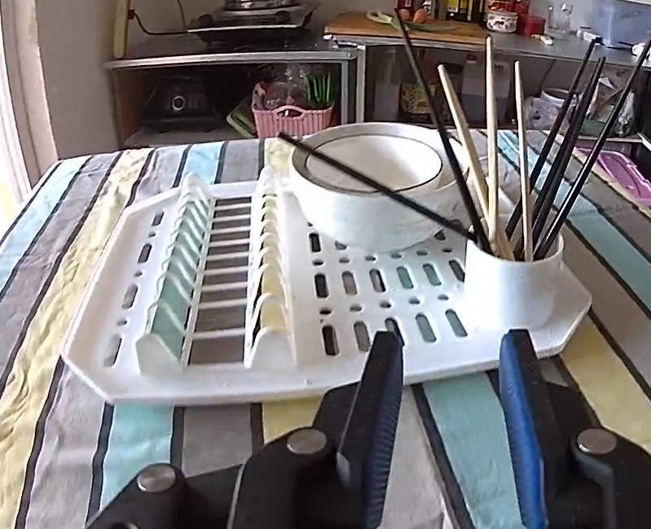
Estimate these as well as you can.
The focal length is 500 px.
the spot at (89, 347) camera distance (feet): 1
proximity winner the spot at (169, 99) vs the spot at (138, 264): spot at (138, 264)
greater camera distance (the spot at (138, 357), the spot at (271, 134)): spot at (271, 134)
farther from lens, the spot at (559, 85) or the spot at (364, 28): spot at (559, 85)
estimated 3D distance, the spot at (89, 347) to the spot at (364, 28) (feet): 4
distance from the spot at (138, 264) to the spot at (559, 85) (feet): 5
